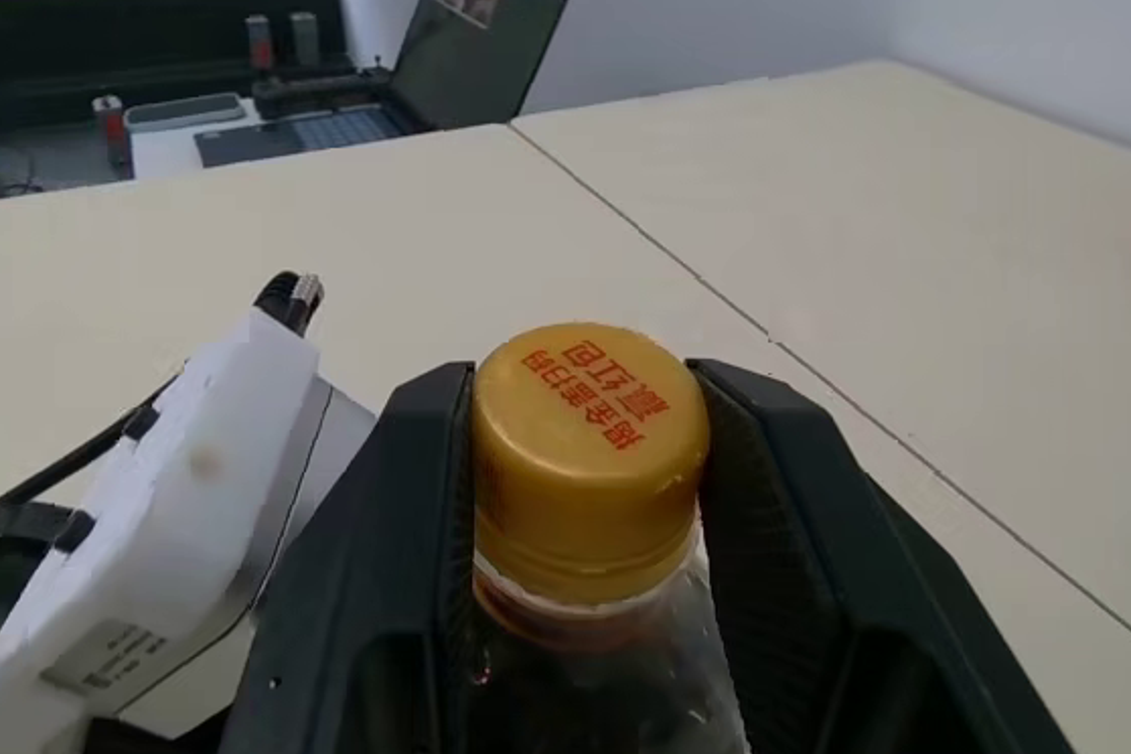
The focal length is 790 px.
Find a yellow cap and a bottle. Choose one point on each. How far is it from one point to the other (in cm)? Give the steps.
Yellow cap: at (592, 436), depth ≈ 8.3 cm
Bottle: at (600, 673), depth ≈ 9.5 cm
Offset in the image plane ≈ 3.0 cm
Depth offset = 9.5 - 8.3 = 1.2 cm
Total distance = √(offset in the image plane² + depth offset²) = √(3.0² + 1.2²) = 3.2 cm
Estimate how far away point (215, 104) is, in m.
0.964
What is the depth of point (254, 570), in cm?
9.7
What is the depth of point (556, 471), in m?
0.079
